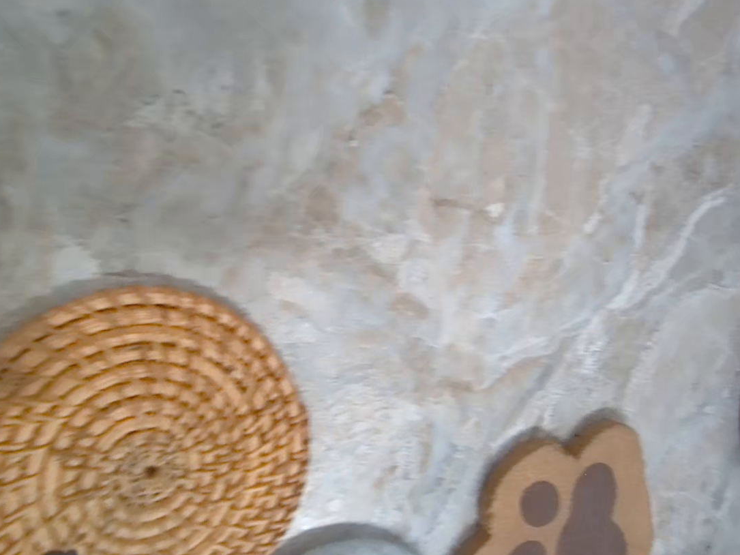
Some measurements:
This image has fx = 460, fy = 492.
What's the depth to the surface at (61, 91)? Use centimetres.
about 11.2 centimetres
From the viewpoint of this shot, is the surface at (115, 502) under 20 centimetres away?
yes
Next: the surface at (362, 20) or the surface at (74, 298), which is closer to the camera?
the surface at (74, 298)
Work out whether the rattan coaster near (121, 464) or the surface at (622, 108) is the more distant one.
the surface at (622, 108)
